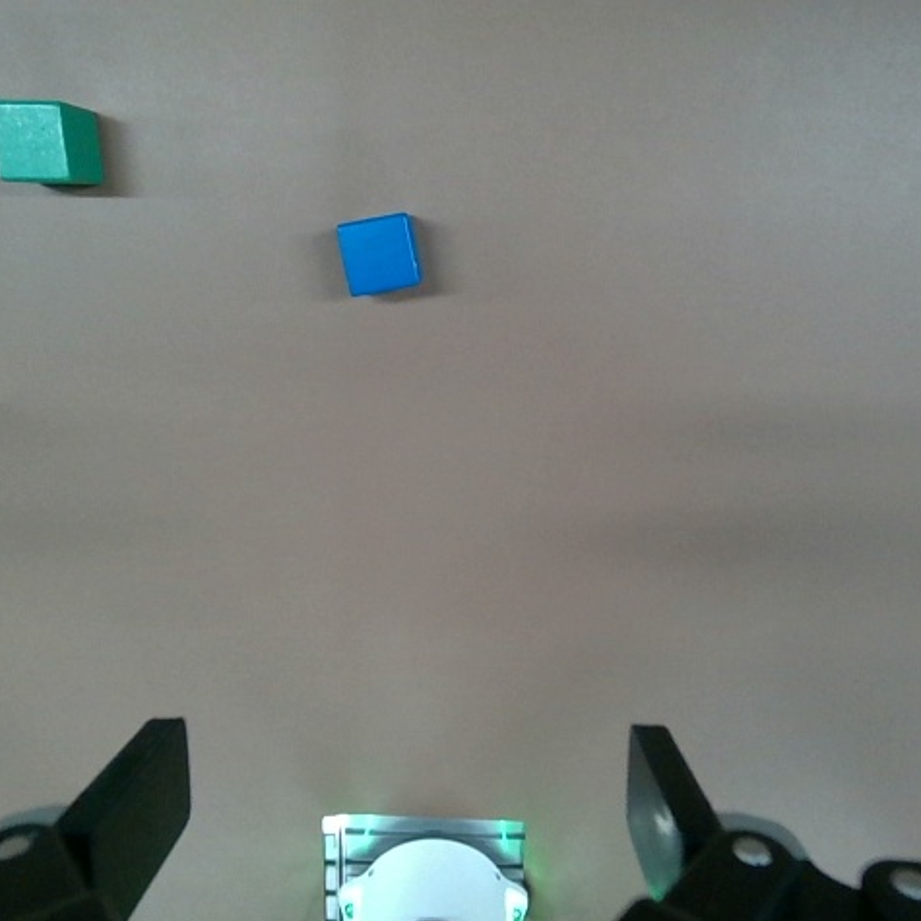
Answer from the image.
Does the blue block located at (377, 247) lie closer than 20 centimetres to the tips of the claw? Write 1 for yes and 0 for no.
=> 0
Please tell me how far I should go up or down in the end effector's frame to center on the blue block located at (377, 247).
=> 17.0 centimetres up
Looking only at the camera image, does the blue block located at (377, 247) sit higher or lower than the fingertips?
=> higher
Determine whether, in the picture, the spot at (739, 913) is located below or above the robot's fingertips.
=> below
